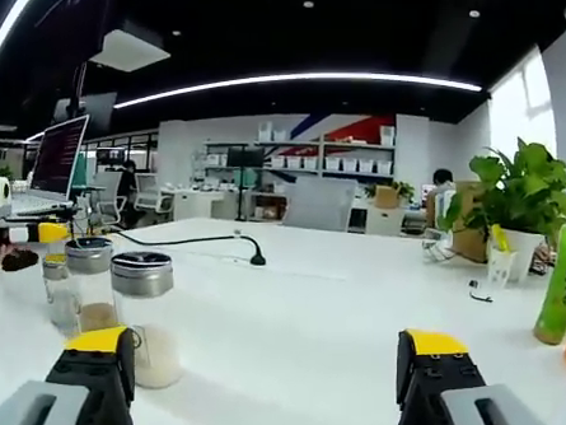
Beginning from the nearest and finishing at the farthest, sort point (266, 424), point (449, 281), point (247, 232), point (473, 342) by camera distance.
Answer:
point (266, 424) → point (473, 342) → point (449, 281) → point (247, 232)

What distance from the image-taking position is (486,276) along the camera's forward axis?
1.748 ft

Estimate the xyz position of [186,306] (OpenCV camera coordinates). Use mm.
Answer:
(-143, 140, 364)

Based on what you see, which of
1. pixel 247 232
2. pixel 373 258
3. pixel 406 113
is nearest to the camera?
pixel 373 258

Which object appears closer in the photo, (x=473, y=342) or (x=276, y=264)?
(x=473, y=342)

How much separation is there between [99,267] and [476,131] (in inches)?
199.10

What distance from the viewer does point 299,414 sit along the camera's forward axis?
0.586ft

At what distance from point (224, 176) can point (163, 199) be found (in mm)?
1881

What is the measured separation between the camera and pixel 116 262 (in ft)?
0.593

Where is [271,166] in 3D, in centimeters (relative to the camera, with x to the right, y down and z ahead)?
(-22.5, -92.6, 529.3)

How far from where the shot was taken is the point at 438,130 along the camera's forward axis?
4516 millimetres

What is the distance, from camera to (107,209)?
96.53 inches

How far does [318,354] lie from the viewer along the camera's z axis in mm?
274

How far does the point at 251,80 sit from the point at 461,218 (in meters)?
3.729

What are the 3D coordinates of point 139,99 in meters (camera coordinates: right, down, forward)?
(-2.582, -2.058, 4.056)

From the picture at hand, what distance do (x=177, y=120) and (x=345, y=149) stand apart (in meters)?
3.544

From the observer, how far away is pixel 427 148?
4.572 metres

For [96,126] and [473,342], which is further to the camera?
[96,126]

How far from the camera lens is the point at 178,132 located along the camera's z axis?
202.55 inches

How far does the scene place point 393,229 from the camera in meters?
2.798

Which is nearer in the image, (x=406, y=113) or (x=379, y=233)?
(x=379, y=233)

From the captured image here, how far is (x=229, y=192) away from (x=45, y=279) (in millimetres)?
4256

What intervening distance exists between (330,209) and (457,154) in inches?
169.60
